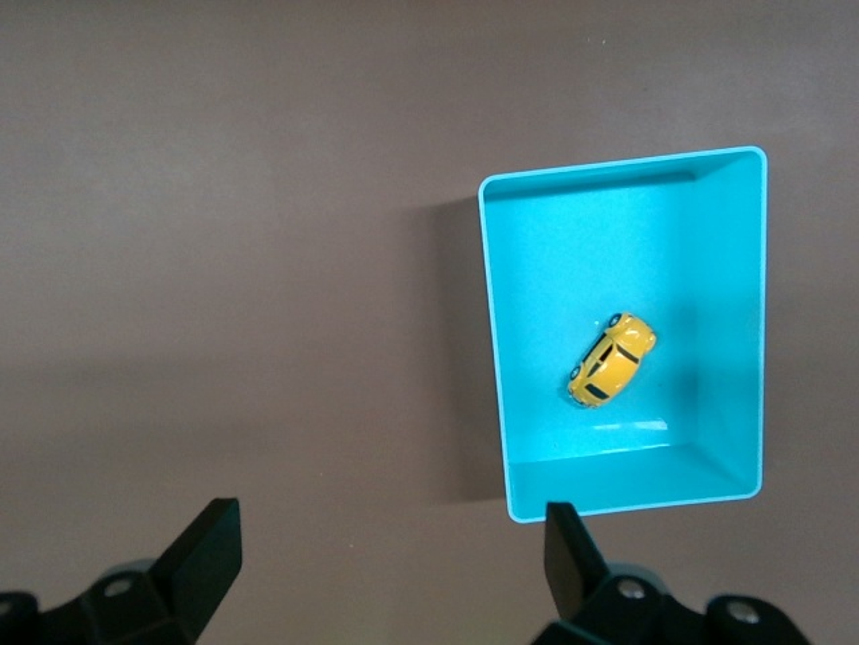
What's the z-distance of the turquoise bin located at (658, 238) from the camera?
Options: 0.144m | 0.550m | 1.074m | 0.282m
0.550m
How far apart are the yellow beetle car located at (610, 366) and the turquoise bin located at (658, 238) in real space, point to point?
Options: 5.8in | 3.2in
5.8in
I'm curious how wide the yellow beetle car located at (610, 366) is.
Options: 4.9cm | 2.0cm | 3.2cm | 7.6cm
4.9cm
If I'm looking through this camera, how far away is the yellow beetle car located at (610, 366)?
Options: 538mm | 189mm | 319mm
538mm
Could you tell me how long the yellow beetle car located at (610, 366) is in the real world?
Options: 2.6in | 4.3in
4.3in
